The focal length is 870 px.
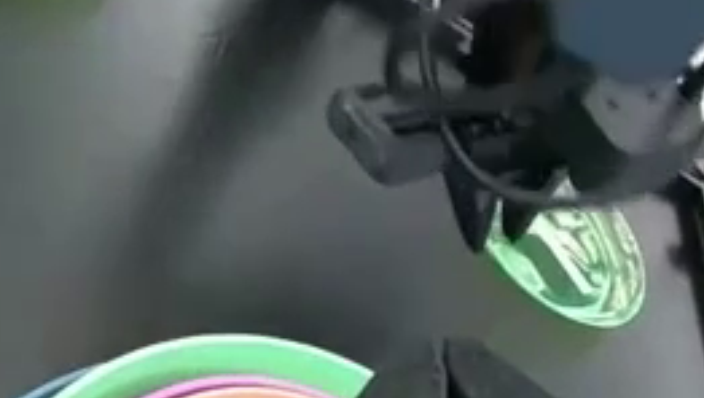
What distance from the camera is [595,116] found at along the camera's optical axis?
0.352 metres

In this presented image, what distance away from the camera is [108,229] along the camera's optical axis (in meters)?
0.393

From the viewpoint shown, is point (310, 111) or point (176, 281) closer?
point (176, 281)

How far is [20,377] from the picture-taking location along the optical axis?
32.8cm

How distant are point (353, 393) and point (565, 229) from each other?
28.7 centimetres

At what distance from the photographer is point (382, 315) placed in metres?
0.460

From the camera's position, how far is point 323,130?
0.525 m

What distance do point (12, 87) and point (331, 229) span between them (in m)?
0.177

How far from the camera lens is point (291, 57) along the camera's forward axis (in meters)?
0.548

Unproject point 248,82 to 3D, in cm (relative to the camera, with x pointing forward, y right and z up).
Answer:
(51.0, -6.0, 6.7)

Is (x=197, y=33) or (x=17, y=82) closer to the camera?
(x=17, y=82)

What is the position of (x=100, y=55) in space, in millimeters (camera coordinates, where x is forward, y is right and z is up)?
(456, -131, 74)

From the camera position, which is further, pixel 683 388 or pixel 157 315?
pixel 683 388

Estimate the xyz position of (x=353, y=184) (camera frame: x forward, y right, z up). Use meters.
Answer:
(0.510, 0.001, 0.008)

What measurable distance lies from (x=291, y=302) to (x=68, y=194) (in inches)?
4.62

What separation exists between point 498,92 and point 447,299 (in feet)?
0.521

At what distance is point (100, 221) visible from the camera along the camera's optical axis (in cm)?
39.4

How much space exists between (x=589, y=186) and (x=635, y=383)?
0.240 metres

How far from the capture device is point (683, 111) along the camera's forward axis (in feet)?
1.180

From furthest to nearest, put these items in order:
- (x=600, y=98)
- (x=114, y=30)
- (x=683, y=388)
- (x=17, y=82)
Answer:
(x=683, y=388), (x=114, y=30), (x=17, y=82), (x=600, y=98)

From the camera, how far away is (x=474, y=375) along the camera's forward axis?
0.296ft

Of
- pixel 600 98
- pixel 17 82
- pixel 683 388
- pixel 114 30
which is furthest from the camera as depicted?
pixel 683 388

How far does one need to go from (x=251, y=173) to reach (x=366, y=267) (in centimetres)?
8.0
